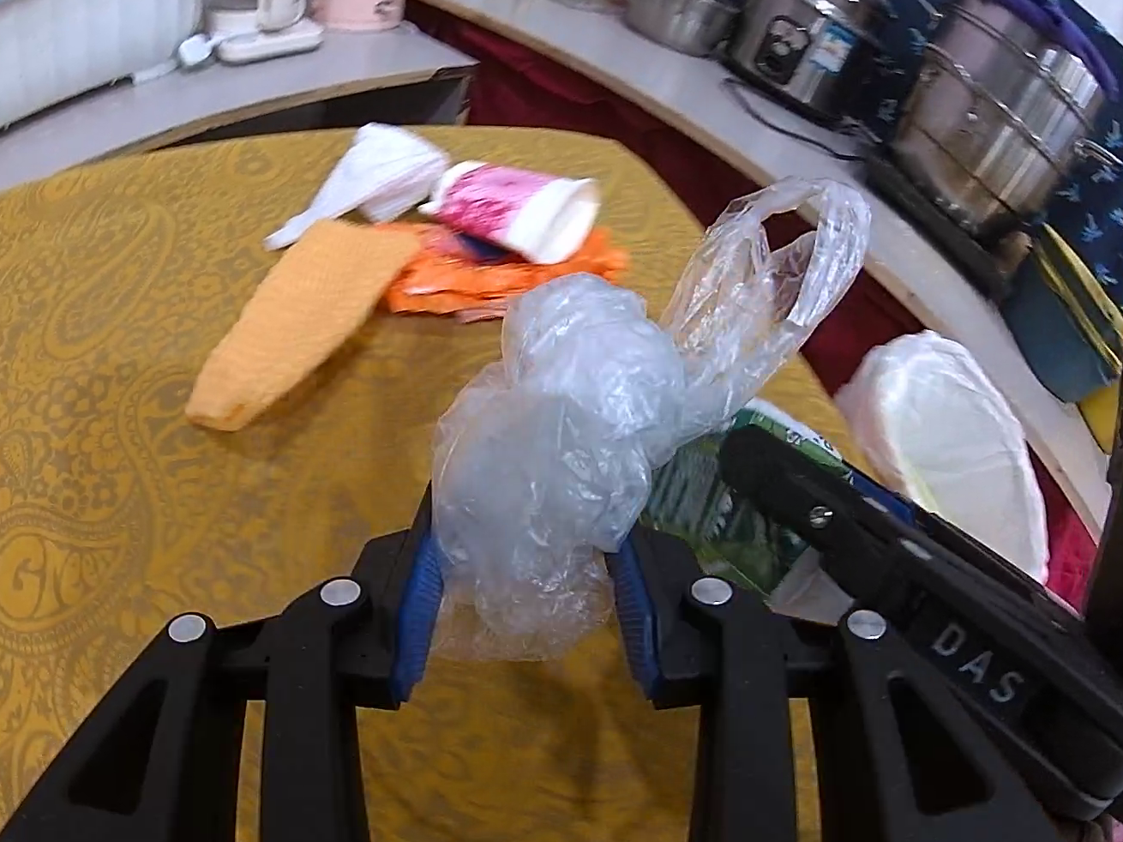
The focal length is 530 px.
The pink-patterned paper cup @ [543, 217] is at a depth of 28.2 centimetres.
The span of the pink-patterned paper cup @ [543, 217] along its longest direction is 9.9 centimetres.
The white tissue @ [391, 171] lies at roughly 29.5 centimetres from the camera.
